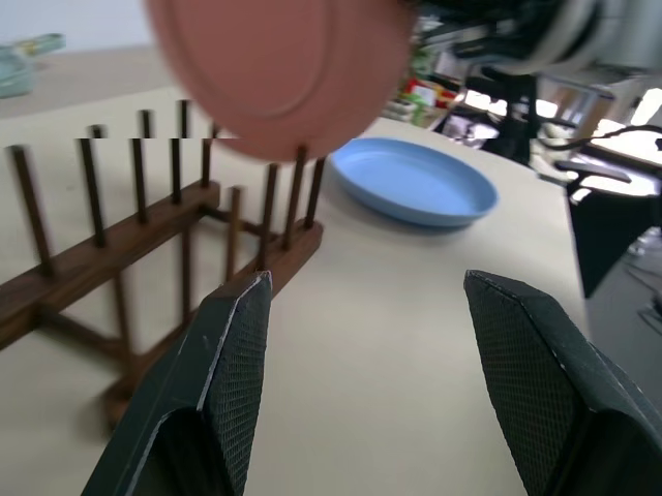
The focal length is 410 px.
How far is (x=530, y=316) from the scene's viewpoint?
0.072 meters

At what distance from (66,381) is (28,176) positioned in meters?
0.109

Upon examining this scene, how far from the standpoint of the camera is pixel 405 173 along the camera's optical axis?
1.692ft

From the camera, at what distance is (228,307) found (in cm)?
7.6

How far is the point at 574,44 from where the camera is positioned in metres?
0.241

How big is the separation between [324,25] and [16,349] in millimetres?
237

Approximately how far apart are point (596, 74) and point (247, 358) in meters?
0.295

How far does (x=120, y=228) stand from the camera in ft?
0.951

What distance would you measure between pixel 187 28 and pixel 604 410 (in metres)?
0.300

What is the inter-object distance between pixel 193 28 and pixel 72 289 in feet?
0.594

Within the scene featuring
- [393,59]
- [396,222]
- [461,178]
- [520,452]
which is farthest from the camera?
[461,178]

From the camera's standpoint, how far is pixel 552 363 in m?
0.064

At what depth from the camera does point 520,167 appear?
0.659 metres

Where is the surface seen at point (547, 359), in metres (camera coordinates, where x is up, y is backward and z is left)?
(-0.018, -0.066, -0.035)

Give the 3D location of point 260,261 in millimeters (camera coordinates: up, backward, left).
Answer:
(-8, -280, 48)

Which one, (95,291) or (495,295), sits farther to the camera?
(95,291)

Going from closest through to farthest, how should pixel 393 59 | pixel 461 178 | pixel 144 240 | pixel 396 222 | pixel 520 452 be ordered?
pixel 520 452, pixel 393 59, pixel 144 240, pixel 396 222, pixel 461 178

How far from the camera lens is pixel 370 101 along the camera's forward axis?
23.6cm

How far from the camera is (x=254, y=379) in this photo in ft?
0.274

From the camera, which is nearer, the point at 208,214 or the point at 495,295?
the point at 495,295

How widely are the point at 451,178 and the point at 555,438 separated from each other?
0.497 metres

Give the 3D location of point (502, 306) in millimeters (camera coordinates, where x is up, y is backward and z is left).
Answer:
(-12, -83, -35)

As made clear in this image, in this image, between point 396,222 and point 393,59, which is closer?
point 393,59
